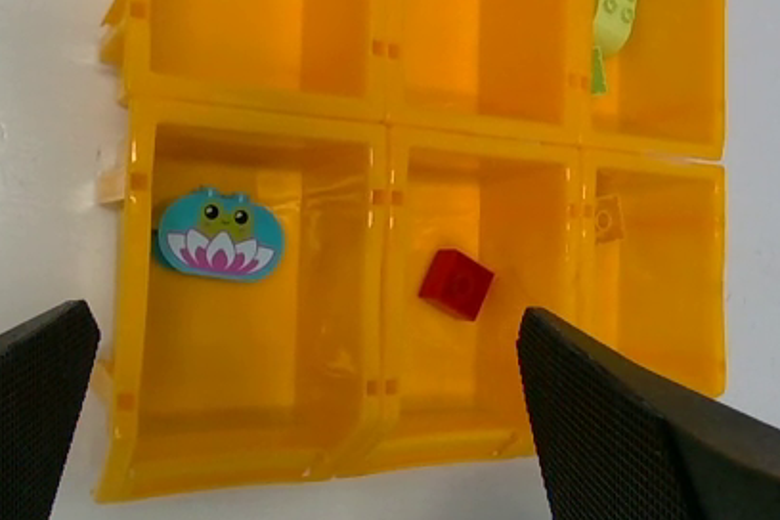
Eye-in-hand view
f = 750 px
Q1. If the arm was aimed at the red brick located at x=455, y=283 but stopped at the lime green brick located at x=614, y=16, on which side of its target did it miss, left or right?
A. left B. right
A1. B.

Q2. Suppose the image is cut down the middle and the two halves trade places. Would the lime green brick located at x=614, y=16 then sit in the left-hand half?
A. no B. yes
A2. B.

